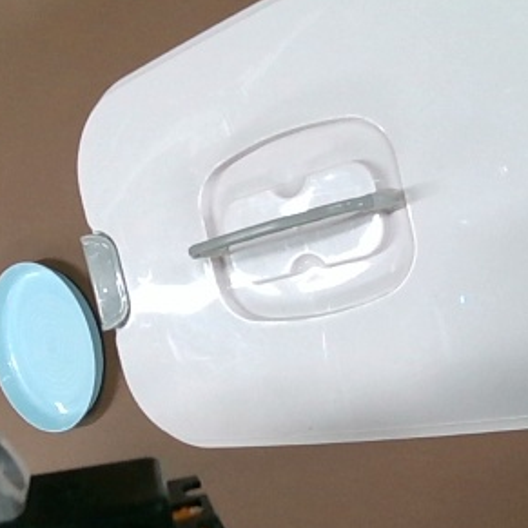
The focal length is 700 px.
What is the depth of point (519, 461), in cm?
48.2
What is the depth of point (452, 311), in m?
0.337
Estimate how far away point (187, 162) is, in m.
0.414
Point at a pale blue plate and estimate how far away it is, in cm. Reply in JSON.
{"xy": [44, 342], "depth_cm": 76.3}
